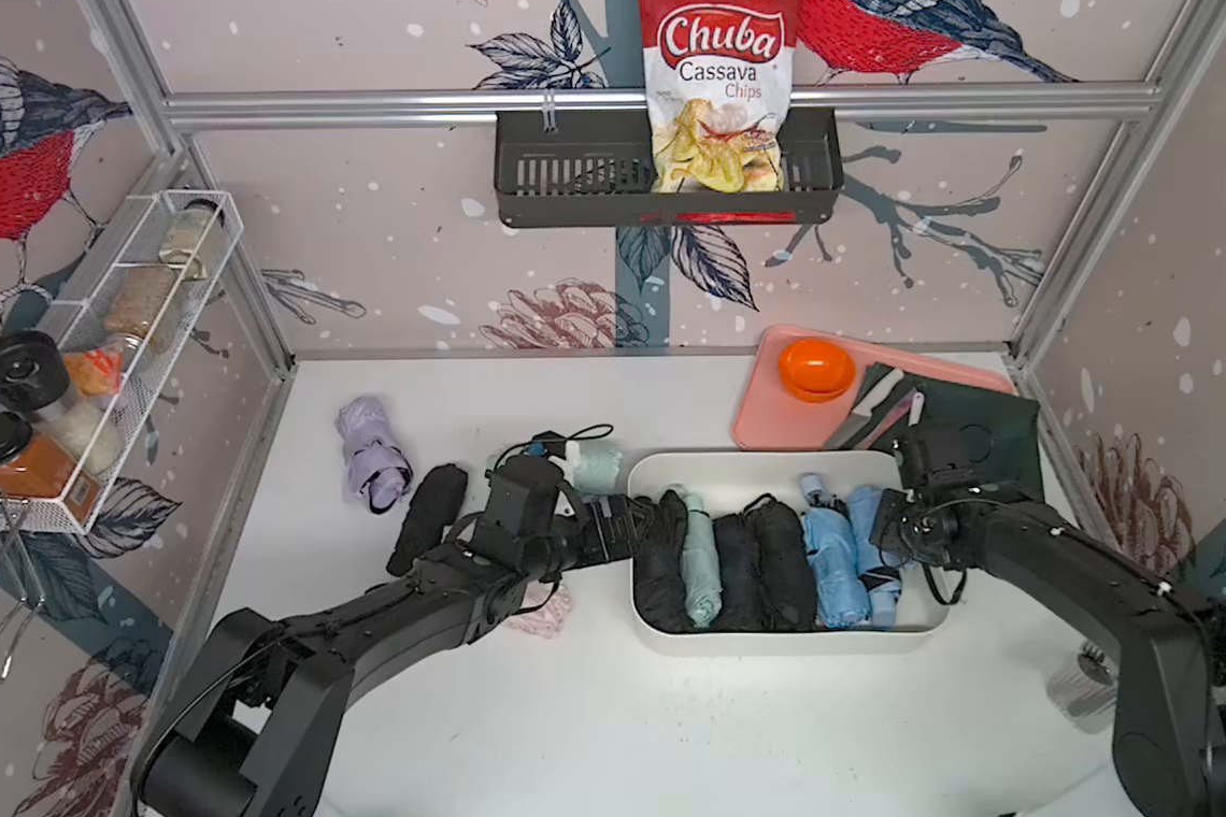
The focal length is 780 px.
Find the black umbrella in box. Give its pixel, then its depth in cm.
(657, 563), 92.6 cm
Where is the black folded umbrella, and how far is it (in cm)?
(746, 577), 92.4 cm
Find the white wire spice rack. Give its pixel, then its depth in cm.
(56, 420), 65.7 cm
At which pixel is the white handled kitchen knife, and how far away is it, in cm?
(849, 432), 111.6 cm
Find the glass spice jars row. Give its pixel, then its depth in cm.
(140, 306), 77.9 cm
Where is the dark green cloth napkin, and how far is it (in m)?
(1001, 432), 1.105 m
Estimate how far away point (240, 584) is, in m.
0.992
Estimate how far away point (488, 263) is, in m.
1.179
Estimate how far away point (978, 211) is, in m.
1.116
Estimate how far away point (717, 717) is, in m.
0.870
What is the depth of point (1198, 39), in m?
0.871
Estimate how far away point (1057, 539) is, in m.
0.592
